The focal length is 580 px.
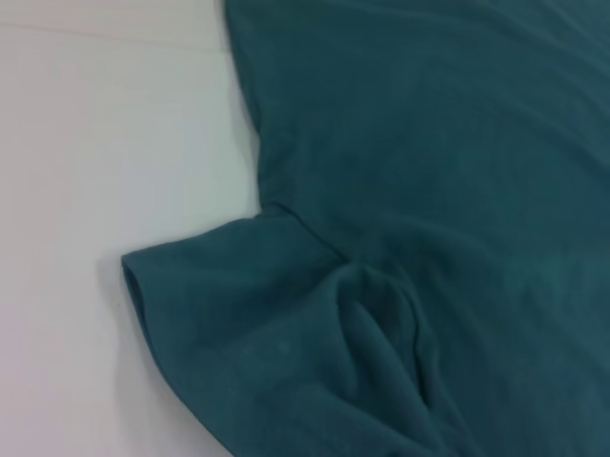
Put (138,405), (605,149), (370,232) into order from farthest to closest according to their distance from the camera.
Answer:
1. (605,149)
2. (370,232)
3. (138,405)

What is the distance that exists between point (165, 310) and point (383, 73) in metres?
0.222

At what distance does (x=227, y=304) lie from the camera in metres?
0.252

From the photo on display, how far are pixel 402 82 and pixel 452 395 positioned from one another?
0.207 m

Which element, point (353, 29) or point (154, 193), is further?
point (353, 29)

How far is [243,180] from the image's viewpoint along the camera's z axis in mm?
294

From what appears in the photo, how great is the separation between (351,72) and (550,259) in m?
0.163

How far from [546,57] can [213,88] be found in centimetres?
27.9

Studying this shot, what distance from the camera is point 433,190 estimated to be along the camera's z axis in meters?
0.332

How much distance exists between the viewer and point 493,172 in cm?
35.9

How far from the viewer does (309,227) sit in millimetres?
288

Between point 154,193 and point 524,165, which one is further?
point 524,165

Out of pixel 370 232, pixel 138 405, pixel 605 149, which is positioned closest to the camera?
pixel 138 405

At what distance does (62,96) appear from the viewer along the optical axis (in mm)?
286

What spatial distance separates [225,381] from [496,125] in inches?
10.15

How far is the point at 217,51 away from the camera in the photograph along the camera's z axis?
340mm

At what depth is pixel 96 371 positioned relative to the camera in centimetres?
22.0

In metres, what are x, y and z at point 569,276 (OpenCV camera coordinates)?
(0.152, 0.026, 0.329)

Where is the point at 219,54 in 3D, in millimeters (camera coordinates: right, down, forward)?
(-46, -103, 340)

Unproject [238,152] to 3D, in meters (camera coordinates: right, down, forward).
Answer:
(-0.031, -0.041, 0.303)

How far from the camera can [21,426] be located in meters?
0.202

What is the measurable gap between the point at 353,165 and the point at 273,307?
10.3 centimetres

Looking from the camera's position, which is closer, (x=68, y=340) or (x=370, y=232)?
(x=68, y=340)
